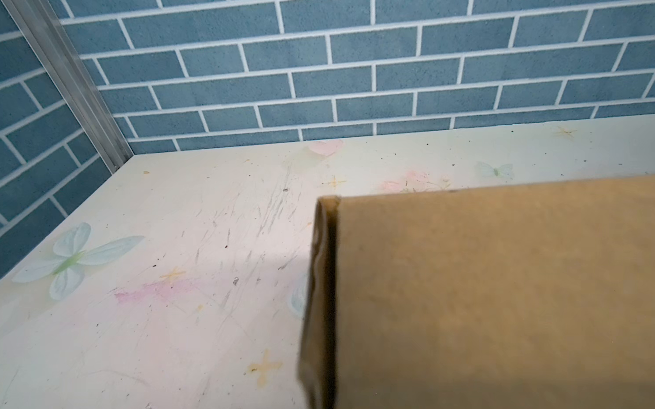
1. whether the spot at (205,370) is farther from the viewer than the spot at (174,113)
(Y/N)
N
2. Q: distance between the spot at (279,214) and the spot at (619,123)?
around 48.5 centimeters
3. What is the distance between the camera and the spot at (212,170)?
around 43.2 centimeters
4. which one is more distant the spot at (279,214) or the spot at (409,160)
the spot at (409,160)
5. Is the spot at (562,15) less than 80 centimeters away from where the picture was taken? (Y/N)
Y
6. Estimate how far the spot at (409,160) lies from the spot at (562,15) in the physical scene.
around 26.9 centimeters
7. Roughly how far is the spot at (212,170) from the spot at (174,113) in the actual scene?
around 14.5 centimeters
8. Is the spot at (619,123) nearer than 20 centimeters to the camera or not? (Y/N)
N
